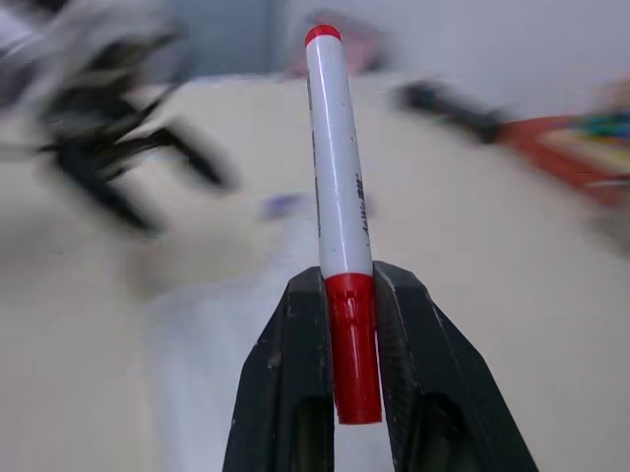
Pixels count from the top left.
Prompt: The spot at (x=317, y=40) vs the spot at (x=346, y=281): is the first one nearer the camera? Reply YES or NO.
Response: NO

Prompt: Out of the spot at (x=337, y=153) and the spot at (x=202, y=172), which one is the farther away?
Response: The spot at (x=202, y=172)

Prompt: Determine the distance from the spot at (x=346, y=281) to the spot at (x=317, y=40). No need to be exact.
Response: About 9 cm

